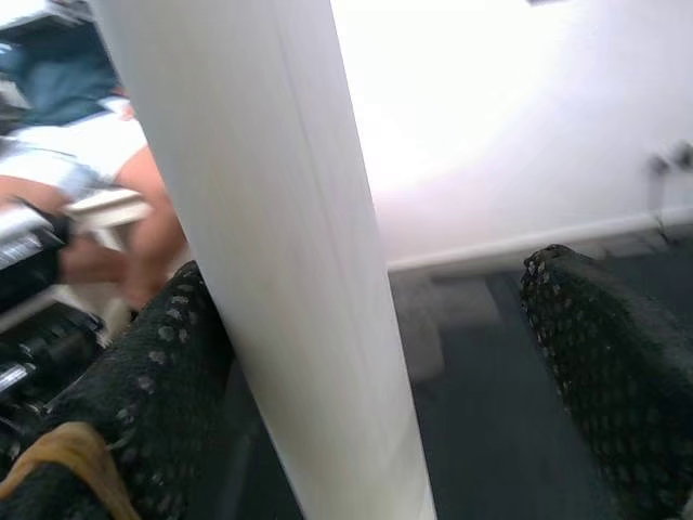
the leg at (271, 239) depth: 63 mm
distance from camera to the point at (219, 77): 56 mm
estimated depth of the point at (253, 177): 58 mm
